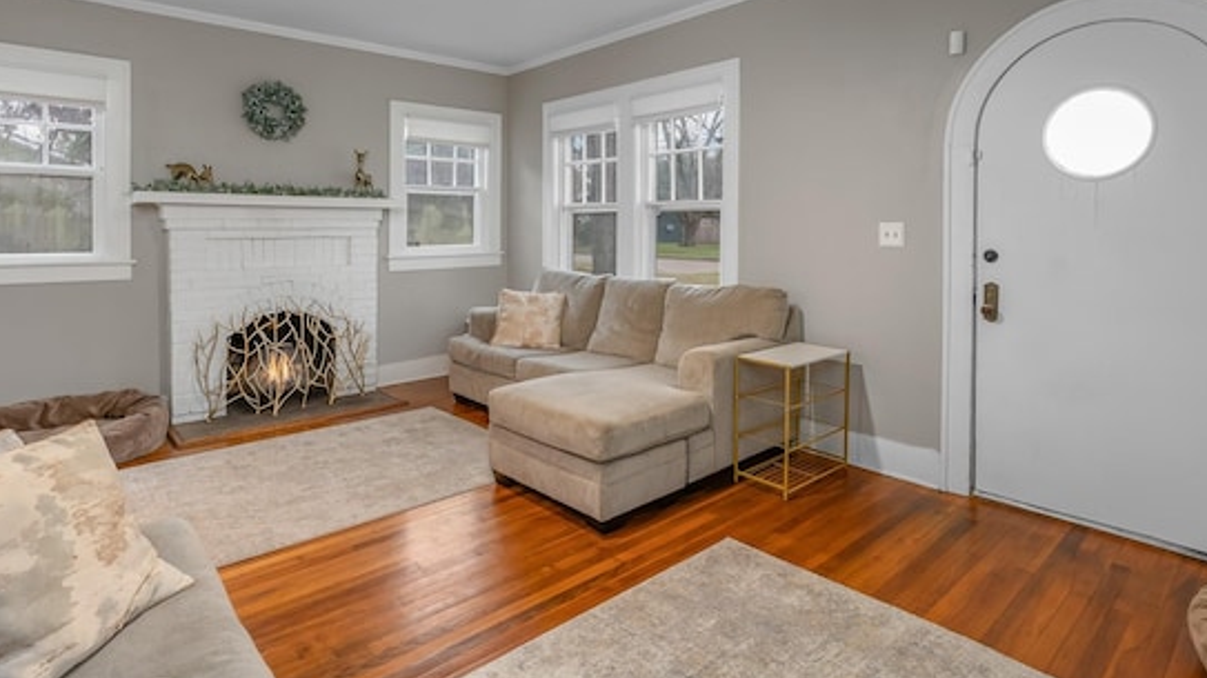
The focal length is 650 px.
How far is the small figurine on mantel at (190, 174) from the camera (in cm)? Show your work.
Edges: (166, 171), (214, 176)
Real size ≈ 31.4 cm
Apparent size = sqrt((214 - 166)^2 + (176 - 171)^2) = 48 px
Distance from the camera = focal length * real size / apparent size = 650 * 31.4 / 48 = 425.2 cm
